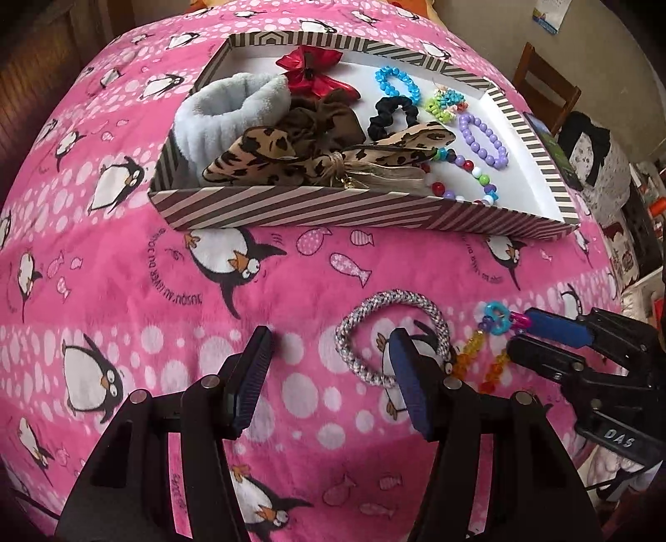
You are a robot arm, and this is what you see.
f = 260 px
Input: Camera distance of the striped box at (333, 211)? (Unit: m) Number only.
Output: 0.125
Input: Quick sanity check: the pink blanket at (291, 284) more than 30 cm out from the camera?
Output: no
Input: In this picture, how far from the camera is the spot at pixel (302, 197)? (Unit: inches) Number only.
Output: 4.4
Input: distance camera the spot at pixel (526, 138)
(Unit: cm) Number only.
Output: 20.2
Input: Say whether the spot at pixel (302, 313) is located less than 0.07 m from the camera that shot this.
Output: no
